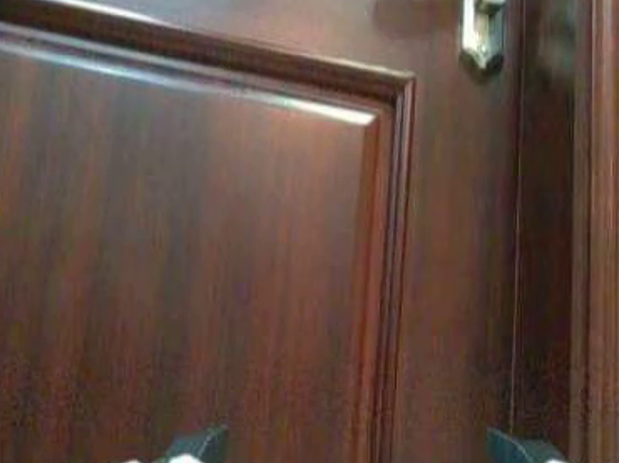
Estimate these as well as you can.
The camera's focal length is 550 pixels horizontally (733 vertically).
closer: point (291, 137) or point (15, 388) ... point (15, 388)
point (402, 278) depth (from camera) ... 52.2 cm
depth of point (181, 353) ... 48.2 cm
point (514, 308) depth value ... 52.3 cm
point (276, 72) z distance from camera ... 53.3 cm
